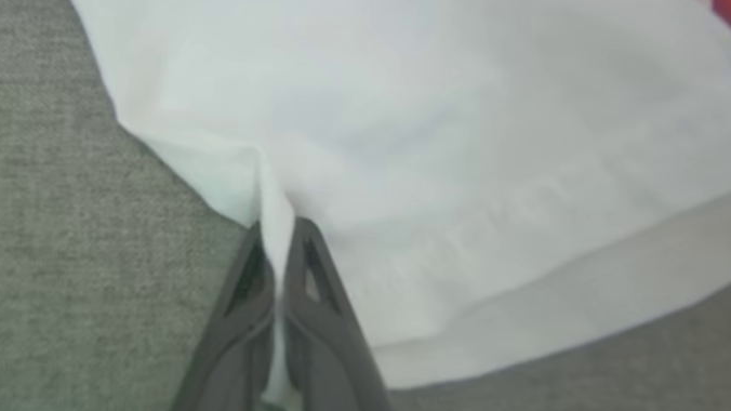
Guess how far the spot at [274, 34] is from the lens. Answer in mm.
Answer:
Estimated at 115 millimeters.
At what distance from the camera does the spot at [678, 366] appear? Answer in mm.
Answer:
Roughly 115 millimeters from the viewpoint.
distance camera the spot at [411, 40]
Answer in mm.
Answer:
It's roughly 122 millimeters from the lens.
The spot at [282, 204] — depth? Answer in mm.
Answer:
I'd estimate 99 millimeters.
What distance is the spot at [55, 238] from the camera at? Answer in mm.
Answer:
Looks like 88 millimeters.
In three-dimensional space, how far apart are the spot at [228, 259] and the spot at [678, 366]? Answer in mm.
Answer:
Looks like 93 millimeters.
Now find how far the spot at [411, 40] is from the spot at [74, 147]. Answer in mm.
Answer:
Approximately 76 millimeters.
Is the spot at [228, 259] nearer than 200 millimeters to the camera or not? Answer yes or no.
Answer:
yes
